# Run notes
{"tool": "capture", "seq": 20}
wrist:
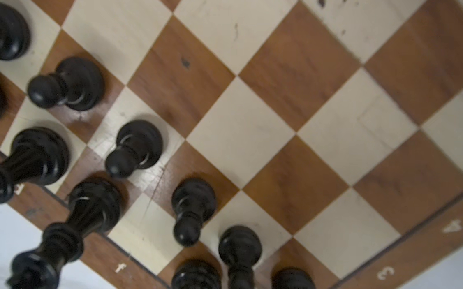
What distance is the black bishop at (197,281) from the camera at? Somewhere near 9.9 cm.
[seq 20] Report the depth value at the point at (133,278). 10.9 cm, roughly.
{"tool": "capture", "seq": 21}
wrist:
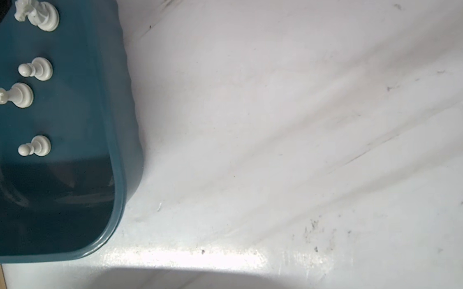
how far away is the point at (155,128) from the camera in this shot Its depth is about 20.6 cm.
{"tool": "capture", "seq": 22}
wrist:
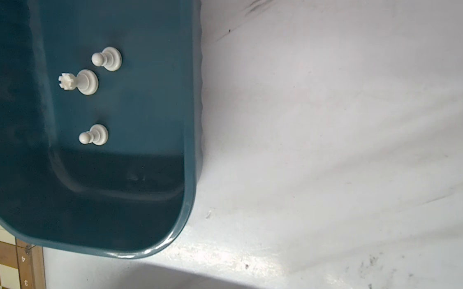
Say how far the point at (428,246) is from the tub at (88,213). Close to 24.2 cm.
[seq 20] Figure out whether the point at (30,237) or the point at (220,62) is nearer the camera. The point at (220,62) is nearer the lens.
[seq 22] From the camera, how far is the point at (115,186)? About 22.2 cm from the camera.
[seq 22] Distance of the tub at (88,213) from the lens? Roughly 20.3 cm from the viewpoint.
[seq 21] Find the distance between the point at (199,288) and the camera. Its depth is about 22.6 cm.
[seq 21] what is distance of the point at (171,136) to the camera It's roughly 20.6 cm from the lens.
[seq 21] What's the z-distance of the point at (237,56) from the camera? About 19.4 cm from the camera.
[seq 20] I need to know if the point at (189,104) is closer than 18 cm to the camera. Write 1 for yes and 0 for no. 1
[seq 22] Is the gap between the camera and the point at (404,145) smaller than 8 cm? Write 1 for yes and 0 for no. 0
